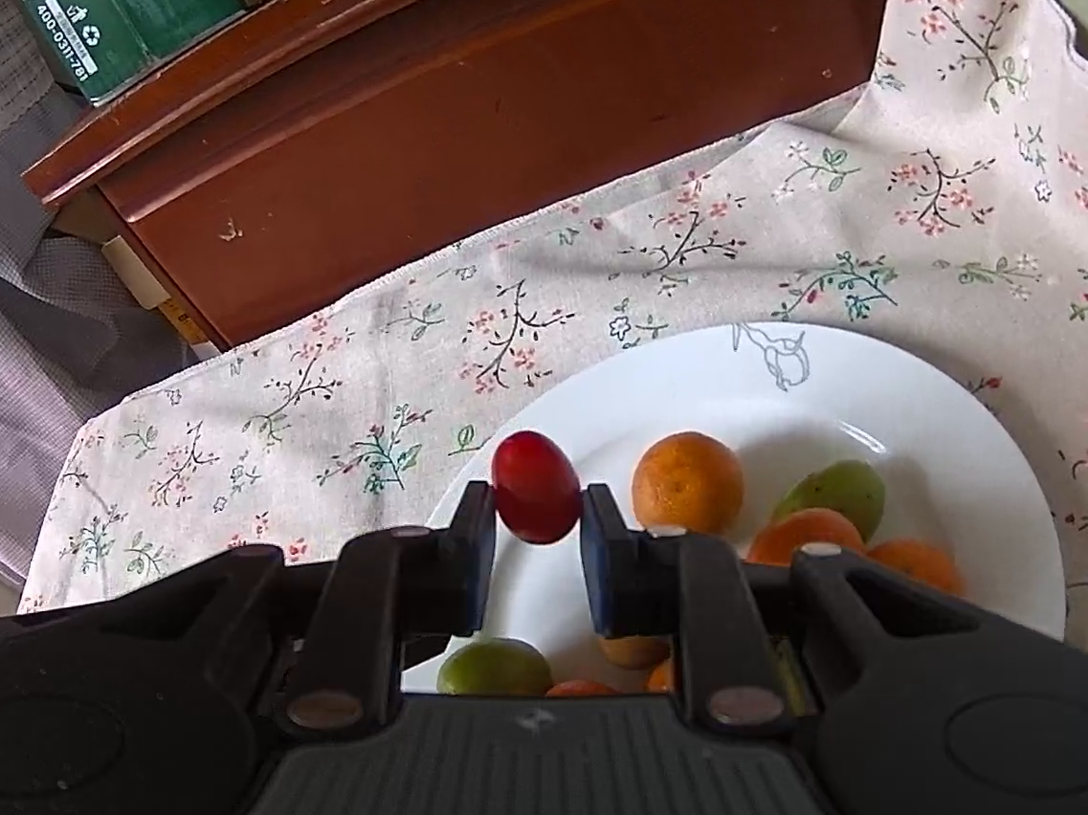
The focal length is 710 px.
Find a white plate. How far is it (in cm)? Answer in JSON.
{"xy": [795, 399], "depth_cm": 22.5}
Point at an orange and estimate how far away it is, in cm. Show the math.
Location: (689, 481)
Opposite edges: (633, 476), (743, 486)
Span in pixels = sqrt((743 - 633)^2 + (486 - 476)^2) = 110 px
Actual span: about 3.2 cm
Depth = focal length * actual span / span in pixels = 710 * 3.2 / 110 = 20.7 cm
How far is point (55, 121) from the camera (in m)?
0.553
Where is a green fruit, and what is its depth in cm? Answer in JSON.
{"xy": [487, 667], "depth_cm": 17.8}
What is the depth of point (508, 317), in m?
0.314
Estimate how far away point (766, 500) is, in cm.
21.0
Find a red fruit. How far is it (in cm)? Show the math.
Location: (535, 481)
Opposite edges: (524, 430), (548, 542)
Span in pixels = sqrt((548 - 524)^2 + (542 - 430)^2) = 115 px
Actual span: about 2.4 cm
Depth = focal length * actual span / span in pixels = 710 * 2.4 / 115 = 14.8 cm
